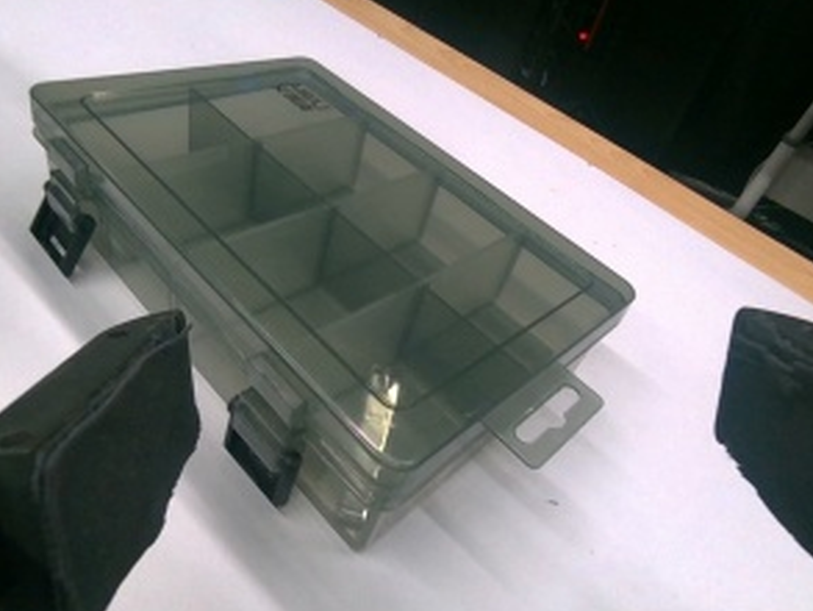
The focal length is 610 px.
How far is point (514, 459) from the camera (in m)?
0.214
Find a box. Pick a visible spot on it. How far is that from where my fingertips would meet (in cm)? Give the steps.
Where the fingertips would meet: pixel (451, 332), depth ≈ 11.2 cm
Box: pixel (317, 256), depth ≈ 23.8 cm
Ahead = object depth - fingertip depth = 23.8 - 11.2 = 12.6 cm
Right of the fingertips ≈ -4.3 cm
Down from the fingertips ≈ -2.2 cm
Total distance = sqrt(ahead^2 + right^2 + down^2) = sqrt(12.6^2 + (-4.3)^2 + (-2.2)^2) = 13.5 cm
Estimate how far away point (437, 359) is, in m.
0.182
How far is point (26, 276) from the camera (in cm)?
22.0
